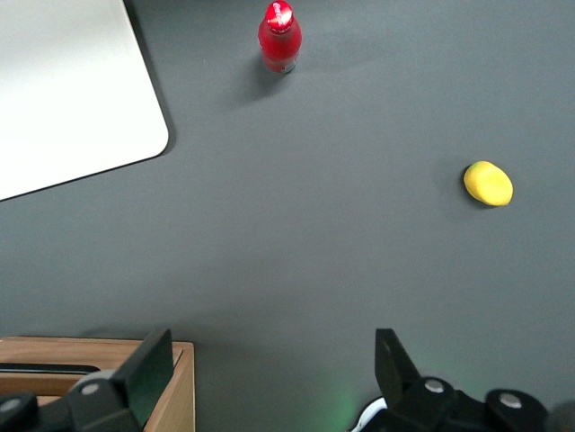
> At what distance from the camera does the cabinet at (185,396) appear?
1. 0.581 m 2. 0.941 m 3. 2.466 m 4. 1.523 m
1
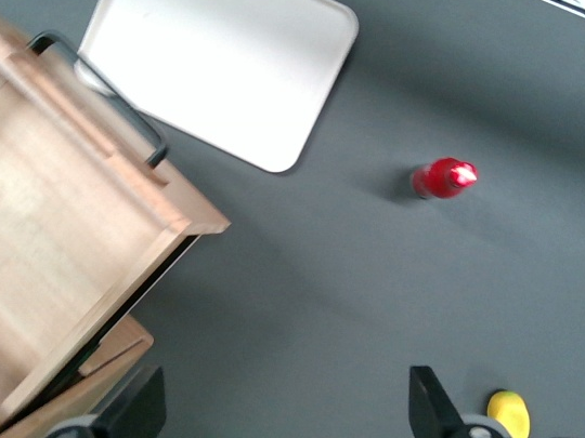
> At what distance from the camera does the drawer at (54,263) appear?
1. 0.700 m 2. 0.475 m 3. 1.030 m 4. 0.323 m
2
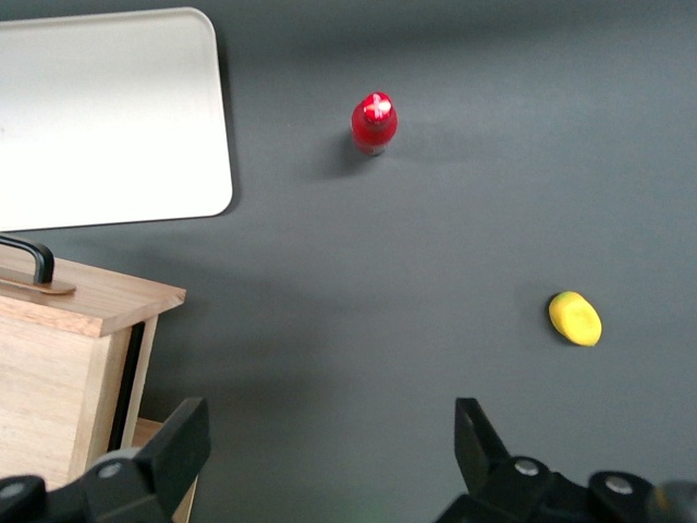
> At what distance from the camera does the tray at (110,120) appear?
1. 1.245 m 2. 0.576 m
2
